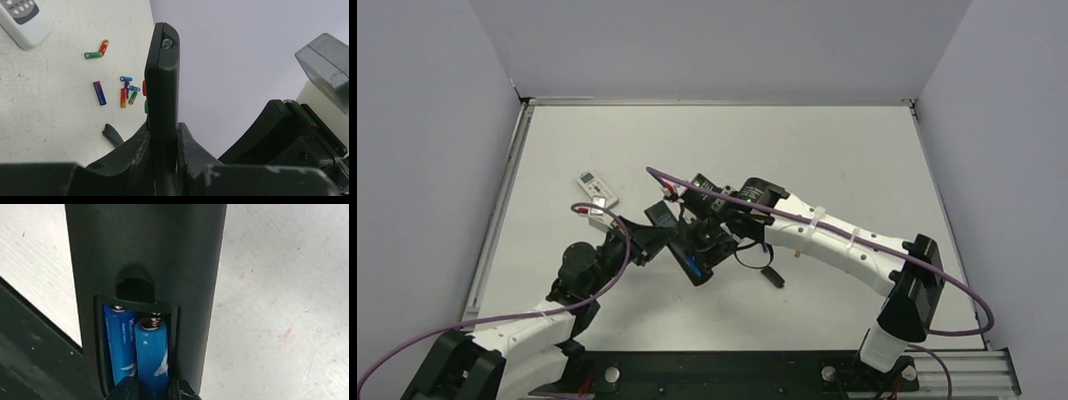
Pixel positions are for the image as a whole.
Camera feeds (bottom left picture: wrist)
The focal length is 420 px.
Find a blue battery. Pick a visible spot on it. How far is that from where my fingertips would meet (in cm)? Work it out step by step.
Where the fingertips would meet: pixel (153, 383), depth ≈ 14.9 cm
Blue battery: pixel (153, 364), depth ≈ 13.8 cm
Forward = object depth - fingertip depth = 13.8 - 14.9 = -1.1 cm
Right of the fingertips ≈ 0.1 cm
Down from the fingertips ≈ -0.8 cm
Straight-line distance = sqrt(forward^2 + right^2 + down^2) = sqrt((-1.1)^2 + 0.1^2 + (-0.8)^2) = 1.4 cm
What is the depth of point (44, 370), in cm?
35.8
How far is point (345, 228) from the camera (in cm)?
26.0
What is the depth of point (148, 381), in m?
0.143
